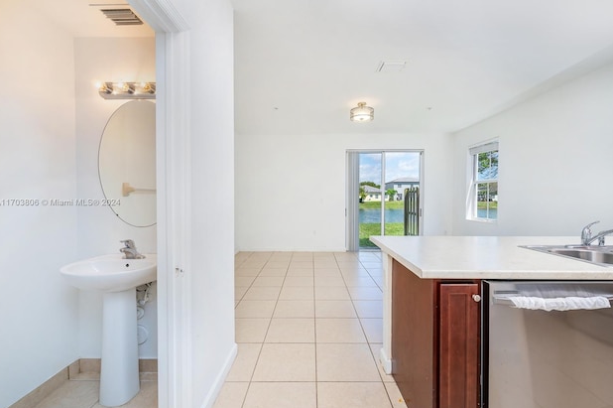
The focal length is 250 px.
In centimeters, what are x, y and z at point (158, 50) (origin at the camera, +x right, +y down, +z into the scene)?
(-67, -70, 113)

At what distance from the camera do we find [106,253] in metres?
1.66

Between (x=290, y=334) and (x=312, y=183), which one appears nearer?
(x=290, y=334)

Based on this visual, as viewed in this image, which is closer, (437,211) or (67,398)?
(67,398)

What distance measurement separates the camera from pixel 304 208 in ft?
17.6

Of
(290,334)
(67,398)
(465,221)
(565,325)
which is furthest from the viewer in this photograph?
(465,221)

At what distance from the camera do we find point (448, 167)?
5.36 m

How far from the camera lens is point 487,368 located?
3.26 ft

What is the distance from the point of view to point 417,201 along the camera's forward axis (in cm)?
550

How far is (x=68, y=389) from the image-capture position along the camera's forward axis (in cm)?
157

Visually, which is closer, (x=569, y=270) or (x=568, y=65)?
(x=569, y=270)

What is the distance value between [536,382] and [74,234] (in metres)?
2.60

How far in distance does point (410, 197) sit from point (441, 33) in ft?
13.0

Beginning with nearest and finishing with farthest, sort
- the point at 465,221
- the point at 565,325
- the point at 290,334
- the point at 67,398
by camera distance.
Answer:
the point at 565,325 → the point at 67,398 → the point at 290,334 → the point at 465,221

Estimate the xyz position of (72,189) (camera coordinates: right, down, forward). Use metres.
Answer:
(-1.51, -0.10, 1.63)

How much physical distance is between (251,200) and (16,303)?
4078 mm

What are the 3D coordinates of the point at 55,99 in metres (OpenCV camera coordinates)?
(-1.53, -0.64, 1.53)

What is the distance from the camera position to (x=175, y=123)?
1.13m

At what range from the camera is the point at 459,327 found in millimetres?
992

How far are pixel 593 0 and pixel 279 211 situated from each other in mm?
4778

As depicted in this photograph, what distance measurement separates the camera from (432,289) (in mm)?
1014

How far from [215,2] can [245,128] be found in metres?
3.50

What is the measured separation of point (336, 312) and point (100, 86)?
8.79ft
